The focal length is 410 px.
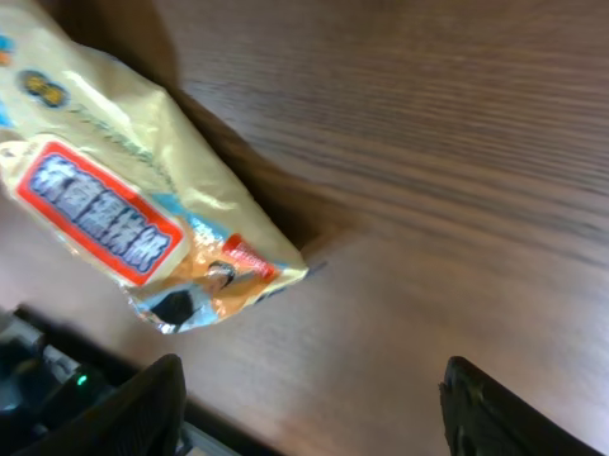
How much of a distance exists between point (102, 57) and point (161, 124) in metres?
0.04

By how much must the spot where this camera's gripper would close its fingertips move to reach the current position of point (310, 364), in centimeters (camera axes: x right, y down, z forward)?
(0.3, 6.1, 19.4)

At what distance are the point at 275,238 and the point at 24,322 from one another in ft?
1.93

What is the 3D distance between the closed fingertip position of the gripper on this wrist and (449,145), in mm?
102

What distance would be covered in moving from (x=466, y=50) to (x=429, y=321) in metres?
0.13

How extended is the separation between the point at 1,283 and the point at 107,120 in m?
0.53

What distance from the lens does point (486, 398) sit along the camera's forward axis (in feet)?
0.24

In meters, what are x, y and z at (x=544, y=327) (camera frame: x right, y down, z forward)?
(0.104, 0.043, 0.175)

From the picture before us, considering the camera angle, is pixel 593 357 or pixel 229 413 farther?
pixel 229 413

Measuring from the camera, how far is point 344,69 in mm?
158

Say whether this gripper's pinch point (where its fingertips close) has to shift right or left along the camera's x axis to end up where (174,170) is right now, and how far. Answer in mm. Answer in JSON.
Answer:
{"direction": "left", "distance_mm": 68}

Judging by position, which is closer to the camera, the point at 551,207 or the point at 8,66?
the point at 551,207

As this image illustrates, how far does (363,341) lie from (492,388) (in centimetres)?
17.3

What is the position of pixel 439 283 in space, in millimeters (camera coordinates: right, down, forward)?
(63, 26, 191)

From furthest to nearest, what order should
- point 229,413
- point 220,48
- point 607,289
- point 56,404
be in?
point 56,404
point 229,413
point 220,48
point 607,289

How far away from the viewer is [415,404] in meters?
0.25

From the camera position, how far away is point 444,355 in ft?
0.70

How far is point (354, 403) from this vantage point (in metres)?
0.29

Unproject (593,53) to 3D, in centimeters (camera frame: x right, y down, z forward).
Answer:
(8.4, -5.1, 11.7)

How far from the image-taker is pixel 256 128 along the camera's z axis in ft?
0.65

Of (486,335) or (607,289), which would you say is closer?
(607,289)

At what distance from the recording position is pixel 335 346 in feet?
0.86

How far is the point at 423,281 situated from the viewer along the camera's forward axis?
19.5 cm

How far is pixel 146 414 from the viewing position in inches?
2.97

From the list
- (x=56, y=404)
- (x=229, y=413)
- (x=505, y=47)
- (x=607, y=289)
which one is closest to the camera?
(x=505, y=47)

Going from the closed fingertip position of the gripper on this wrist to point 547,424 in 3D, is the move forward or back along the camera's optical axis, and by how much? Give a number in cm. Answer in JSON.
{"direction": "back", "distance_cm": 3.2}
